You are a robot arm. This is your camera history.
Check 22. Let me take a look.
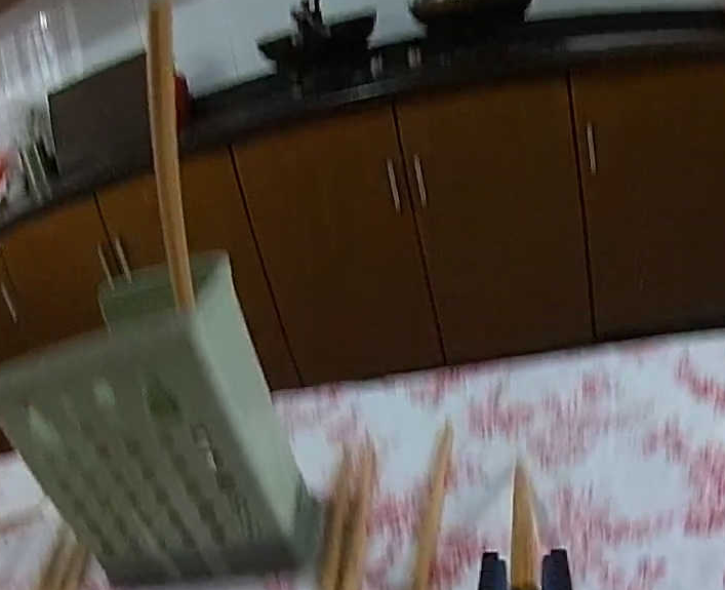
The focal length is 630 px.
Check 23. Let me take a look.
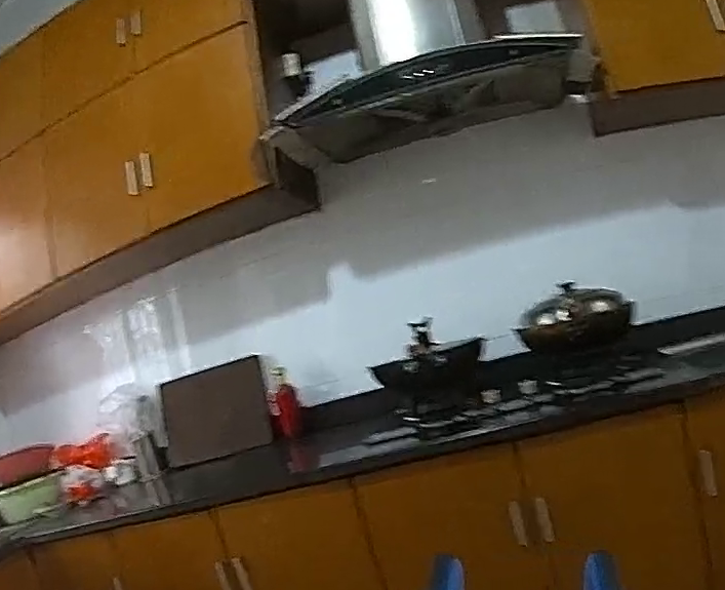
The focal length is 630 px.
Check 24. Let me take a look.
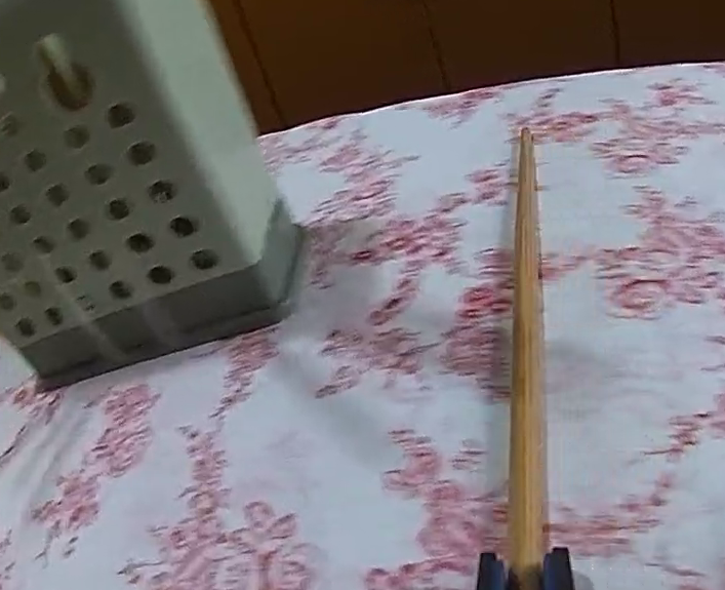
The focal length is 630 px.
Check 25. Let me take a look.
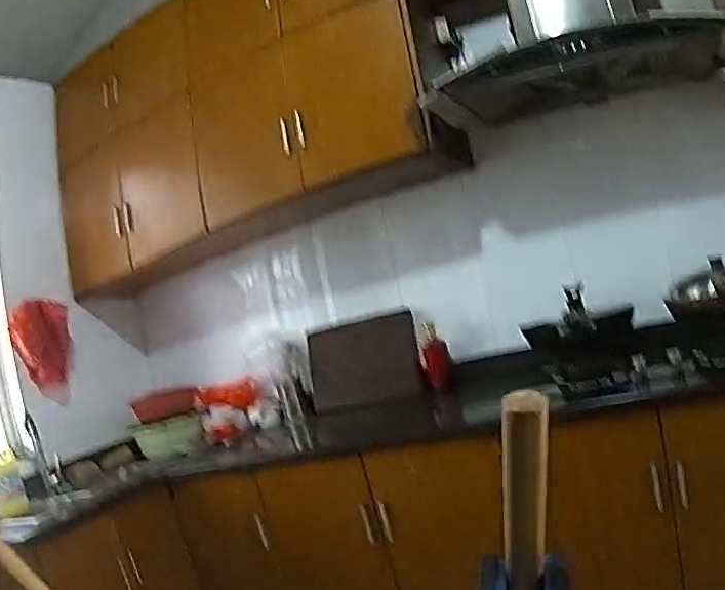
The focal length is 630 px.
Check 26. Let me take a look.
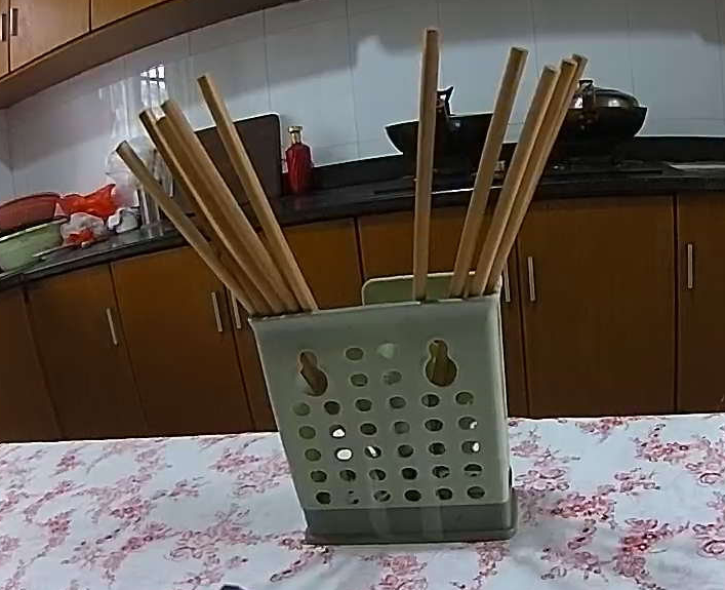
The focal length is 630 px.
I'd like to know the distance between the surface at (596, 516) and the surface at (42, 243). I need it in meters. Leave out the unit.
2.32
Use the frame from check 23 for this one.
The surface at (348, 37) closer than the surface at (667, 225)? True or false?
false
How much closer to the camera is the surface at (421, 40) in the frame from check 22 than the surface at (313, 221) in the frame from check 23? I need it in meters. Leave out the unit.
0.31
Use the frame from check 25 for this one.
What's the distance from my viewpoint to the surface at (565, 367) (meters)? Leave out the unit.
1.63
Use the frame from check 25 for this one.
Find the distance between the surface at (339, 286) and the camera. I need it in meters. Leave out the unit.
2.30
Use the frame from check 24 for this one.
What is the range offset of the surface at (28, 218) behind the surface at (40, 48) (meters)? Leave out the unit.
0.04
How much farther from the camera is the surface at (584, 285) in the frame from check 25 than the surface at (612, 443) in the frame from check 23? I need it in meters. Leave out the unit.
0.64
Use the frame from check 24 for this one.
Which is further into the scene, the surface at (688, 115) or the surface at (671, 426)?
surface at (688, 115)
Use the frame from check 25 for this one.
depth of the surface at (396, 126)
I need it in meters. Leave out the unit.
1.76
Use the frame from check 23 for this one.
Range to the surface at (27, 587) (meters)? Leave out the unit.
1.61
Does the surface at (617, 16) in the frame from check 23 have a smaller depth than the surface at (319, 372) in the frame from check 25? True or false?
true
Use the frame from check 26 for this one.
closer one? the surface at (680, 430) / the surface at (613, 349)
surface at (680, 430)
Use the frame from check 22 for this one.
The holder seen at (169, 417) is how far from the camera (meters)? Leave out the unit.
0.26
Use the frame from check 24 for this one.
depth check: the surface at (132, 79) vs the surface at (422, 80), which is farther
surface at (422, 80)
